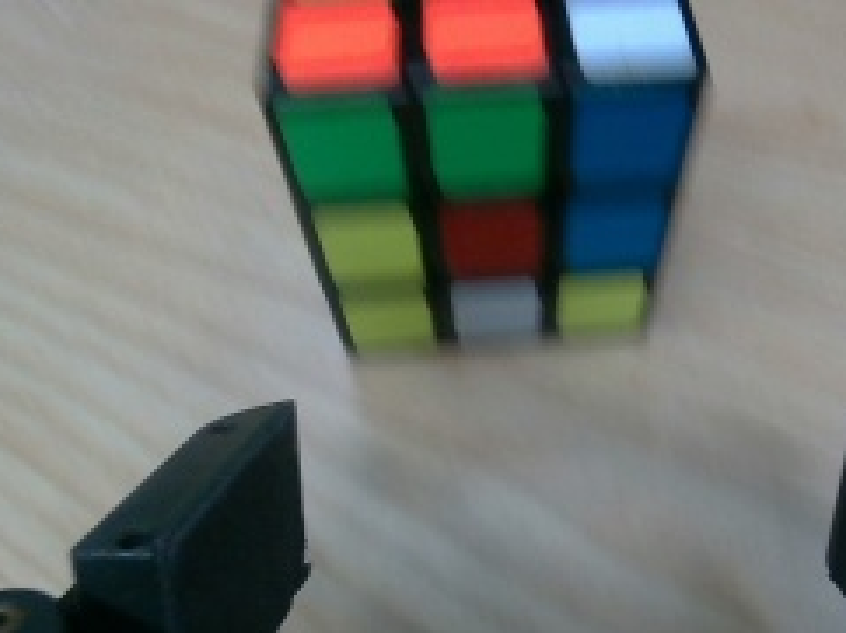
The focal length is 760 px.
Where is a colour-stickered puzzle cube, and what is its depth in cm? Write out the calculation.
Position in the image: (480, 120)
Opposite edges: (288, 176), (679, 176)
Size in pixels = 679 - 288 = 391 px
Physical size ~ 5.5 cm
Depth = focal length * physical size / size in pixels = 760 * 5.5 / 391 = 10.7 cm
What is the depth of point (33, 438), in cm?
13.3
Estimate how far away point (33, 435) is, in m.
0.133
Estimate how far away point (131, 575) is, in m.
0.062
